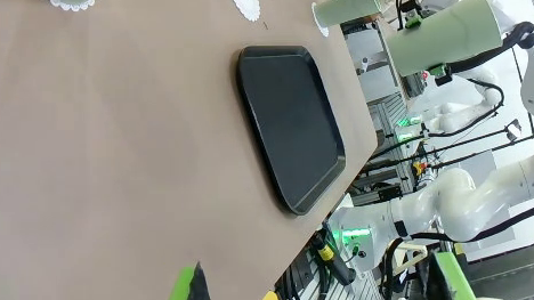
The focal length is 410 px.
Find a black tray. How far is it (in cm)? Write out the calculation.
Location: (280, 81)
Opposite edges: (267, 46), (319, 197)
Span in pixels = √((319 − 267)² + (197 − 46)²) = 160 px
Real span ≈ 27.8 cm
Distance = focal length × real span ÷ span in pixels = 410 × 27.8 ÷ 160 = 71.2 cm
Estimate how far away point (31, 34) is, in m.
0.258
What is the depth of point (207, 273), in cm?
38.1
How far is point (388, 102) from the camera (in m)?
2.554
